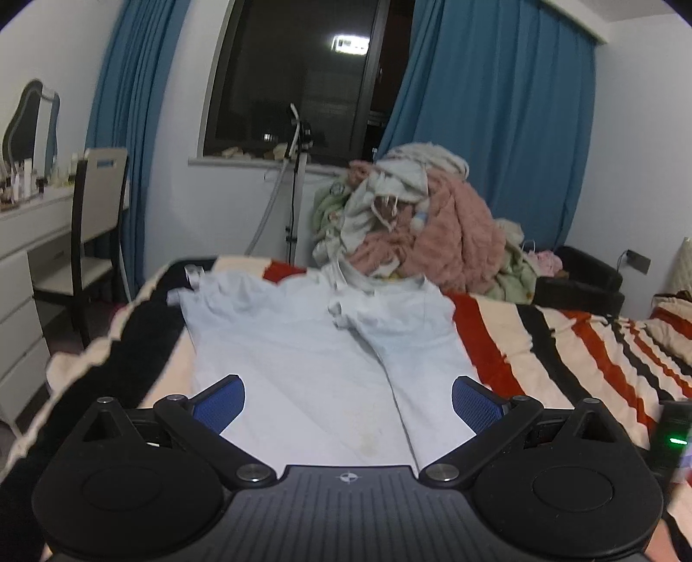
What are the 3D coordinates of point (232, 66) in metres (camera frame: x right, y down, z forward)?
(-0.670, -1.351, 1.396)

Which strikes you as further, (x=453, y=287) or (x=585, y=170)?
(x=585, y=170)

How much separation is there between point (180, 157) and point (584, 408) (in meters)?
1.94

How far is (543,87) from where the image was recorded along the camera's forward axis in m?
1.41

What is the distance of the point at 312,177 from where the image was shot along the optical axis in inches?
62.87

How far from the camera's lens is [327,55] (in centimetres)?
144.9

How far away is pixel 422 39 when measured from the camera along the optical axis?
127.7cm

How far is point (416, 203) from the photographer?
126.0 centimetres

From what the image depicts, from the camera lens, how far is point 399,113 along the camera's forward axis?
145.8 cm

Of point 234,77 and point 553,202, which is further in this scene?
point 553,202

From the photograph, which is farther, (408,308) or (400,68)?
(400,68)

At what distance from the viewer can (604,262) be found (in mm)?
1497

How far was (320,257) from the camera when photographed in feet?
4.56

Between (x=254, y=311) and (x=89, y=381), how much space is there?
28.9 centimetres

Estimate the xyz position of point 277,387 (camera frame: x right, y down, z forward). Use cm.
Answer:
(-8.8, 10.5, 38.3)

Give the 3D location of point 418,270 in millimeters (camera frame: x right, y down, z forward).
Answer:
(260, -118, 1184)

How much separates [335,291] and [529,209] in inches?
68.12

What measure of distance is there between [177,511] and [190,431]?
31 mm

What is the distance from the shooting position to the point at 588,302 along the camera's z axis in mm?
1237

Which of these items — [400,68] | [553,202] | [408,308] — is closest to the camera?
[408,308]

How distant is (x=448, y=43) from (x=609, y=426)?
1.97 m

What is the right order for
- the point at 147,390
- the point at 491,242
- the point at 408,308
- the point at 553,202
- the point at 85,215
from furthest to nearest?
1. the point at 553,202
2. the point at 491,242
3. the point at 85,215
4. the point at 408,308
5. the point at 147,390

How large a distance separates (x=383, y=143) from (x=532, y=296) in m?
1.05
